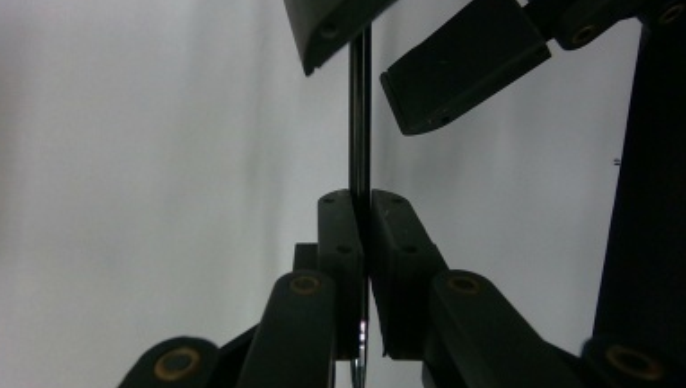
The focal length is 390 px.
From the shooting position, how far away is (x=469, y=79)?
0.336 feet

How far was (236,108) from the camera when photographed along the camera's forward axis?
16.0 centimetres

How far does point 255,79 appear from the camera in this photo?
0.524 feet

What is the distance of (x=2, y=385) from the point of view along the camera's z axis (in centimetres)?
15.4

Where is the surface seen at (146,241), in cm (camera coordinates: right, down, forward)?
(-8.1, 2.0, 15.8)

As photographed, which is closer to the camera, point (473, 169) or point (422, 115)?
point (422, 115)

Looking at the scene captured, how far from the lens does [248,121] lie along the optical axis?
160 mm

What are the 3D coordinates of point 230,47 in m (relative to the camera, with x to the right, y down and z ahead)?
(-0.046, -0.060, 0.159)

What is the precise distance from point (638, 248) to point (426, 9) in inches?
5.42

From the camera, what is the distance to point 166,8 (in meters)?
0.156

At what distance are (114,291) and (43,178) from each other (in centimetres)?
5.4

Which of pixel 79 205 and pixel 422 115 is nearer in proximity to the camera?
pixel 422 115

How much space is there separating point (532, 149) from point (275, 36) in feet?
0.390

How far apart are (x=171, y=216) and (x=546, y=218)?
0.524ft

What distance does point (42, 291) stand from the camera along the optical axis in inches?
6.10

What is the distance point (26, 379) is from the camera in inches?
6.10

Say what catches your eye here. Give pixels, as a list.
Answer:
- thin black rod [358, 115]
